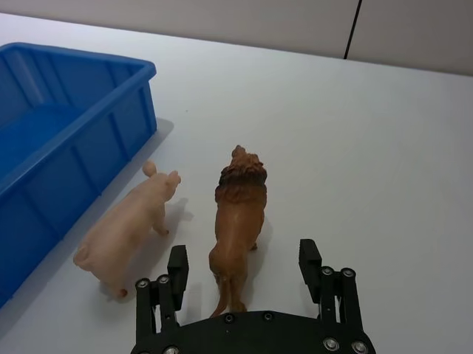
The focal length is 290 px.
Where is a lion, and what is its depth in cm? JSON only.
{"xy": [238, 222], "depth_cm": 17.1}
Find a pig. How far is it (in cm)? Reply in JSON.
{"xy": [129, 225], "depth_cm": 17.7}
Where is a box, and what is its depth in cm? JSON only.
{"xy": [89, 151], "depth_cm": 22.6}
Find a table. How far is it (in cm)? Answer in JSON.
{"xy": [384, 133], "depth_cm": 32.3}
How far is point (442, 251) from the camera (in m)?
0.219
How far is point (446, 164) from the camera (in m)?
0.287
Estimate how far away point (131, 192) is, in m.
0.196
